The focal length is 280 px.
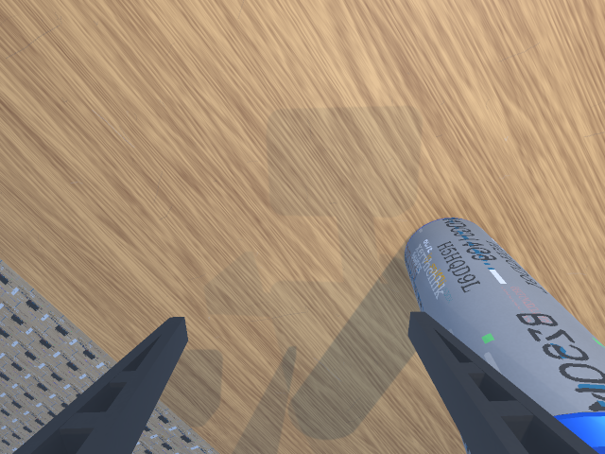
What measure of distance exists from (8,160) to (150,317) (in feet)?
0.551

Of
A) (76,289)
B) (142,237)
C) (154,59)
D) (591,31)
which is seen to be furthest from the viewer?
(76,289)

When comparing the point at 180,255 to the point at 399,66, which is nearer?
the point at 399,66

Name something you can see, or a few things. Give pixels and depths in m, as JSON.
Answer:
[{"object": "can", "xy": [509, 323], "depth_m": 0.095}]

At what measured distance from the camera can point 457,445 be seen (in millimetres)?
262

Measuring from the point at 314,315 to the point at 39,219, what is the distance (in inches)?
9.67

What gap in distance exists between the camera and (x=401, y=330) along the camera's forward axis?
0.223 meters

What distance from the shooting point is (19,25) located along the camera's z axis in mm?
180

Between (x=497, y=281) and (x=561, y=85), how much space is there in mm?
115

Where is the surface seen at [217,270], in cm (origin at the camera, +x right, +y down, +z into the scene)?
(-6.8, 3.5, 22.9)

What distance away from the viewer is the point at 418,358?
9.09 inches

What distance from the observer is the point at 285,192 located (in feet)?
0.637

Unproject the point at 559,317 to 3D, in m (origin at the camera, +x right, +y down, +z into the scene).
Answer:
(0.086, 0.030, 0.095)

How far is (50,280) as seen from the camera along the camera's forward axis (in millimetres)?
267

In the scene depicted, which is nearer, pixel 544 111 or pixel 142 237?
pixel 544 111

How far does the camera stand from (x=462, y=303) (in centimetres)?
11.3

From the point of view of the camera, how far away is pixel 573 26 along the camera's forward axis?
13.7 cm

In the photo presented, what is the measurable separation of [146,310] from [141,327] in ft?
0.080
